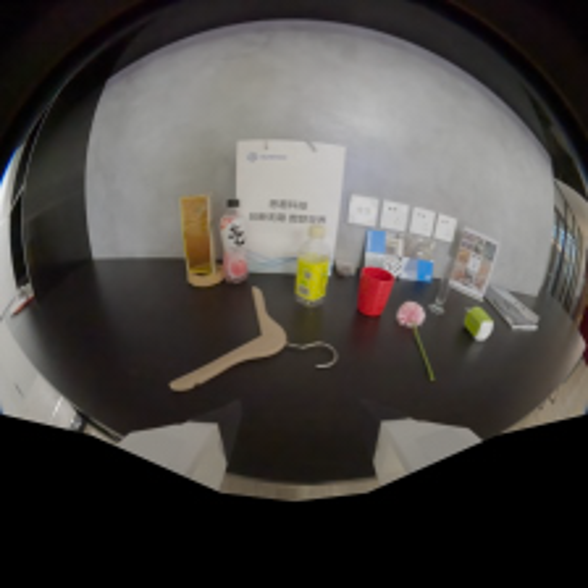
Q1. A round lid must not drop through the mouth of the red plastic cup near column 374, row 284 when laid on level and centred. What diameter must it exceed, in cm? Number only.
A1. 6

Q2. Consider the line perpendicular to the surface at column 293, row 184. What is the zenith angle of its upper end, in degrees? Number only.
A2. 86

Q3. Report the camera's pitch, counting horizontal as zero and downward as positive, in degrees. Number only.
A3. 30

